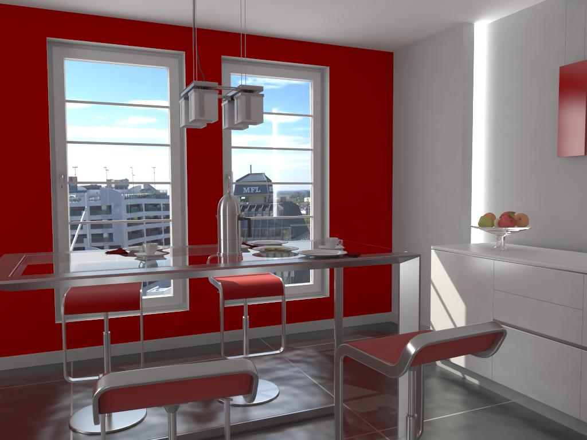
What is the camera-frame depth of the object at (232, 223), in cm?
228.7
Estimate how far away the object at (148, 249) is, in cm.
220.6
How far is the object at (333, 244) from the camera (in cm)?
243.4
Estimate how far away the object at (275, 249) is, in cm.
236.3
